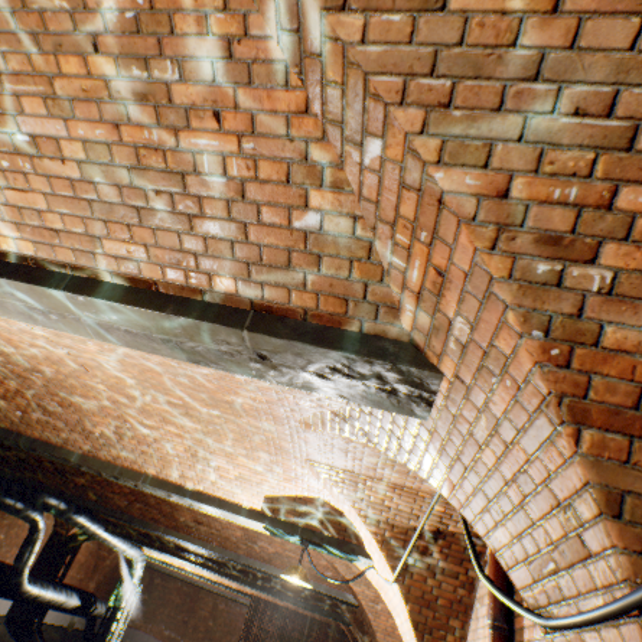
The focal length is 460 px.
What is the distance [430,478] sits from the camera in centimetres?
325

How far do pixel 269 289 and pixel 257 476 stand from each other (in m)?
4.33

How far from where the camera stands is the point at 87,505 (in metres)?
11.6

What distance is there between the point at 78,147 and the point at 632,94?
230 centimetres

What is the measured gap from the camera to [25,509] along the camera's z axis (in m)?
14.5

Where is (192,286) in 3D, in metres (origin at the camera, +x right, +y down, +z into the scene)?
(-0.76, -0.21, 2.63)

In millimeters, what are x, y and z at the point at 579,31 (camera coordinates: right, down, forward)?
(755, -863, 1400)

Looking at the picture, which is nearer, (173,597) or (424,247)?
(424,247)

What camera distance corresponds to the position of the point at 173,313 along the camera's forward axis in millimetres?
2630

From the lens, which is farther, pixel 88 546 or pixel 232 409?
pixel 88 546

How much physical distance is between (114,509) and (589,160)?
12.9m

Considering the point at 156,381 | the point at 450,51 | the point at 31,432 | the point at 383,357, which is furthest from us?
the point at 31,432

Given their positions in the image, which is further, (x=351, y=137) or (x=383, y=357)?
(x=383, y=357)

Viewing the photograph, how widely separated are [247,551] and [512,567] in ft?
31.4

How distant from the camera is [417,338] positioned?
2.41 metres

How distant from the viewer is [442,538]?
18.3 ft

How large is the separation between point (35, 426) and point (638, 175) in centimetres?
822

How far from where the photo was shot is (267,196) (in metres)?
2.13

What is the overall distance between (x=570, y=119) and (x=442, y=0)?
1.81 feet

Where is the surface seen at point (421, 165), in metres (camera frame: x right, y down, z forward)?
(0.36, -0.57, 1.68)

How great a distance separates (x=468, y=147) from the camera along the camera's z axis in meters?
1.62

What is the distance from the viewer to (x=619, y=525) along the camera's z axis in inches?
68.3

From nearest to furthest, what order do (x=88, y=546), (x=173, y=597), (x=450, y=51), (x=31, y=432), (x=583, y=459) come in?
(x=450, y=51) → (x=583, y=459) → (x=31, y=432) → (x=88, y=546) → (x=173, y=597)
